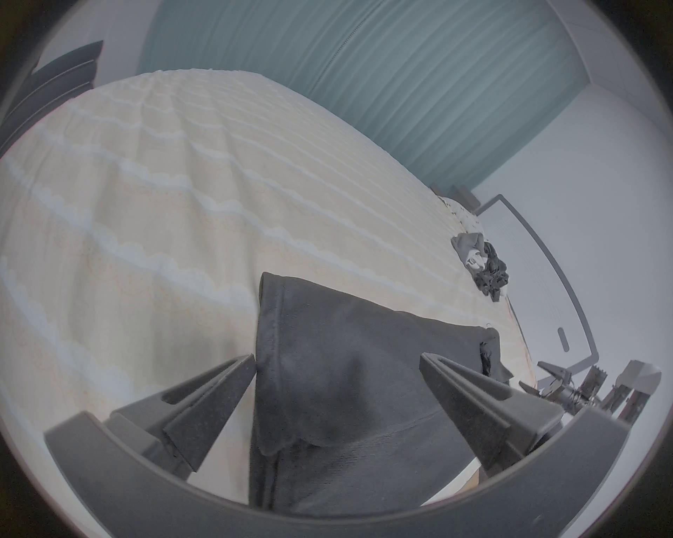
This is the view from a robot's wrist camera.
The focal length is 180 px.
The depth of the surface at (378,122) is one hundred thirteen centimetres.
Along the camera's viewing axis, the surface at (246,278) is thirteen centimetres out.
Of the surface at (303,187) and the surface at (447,241), the shallower in depth is the surface at (303,187).
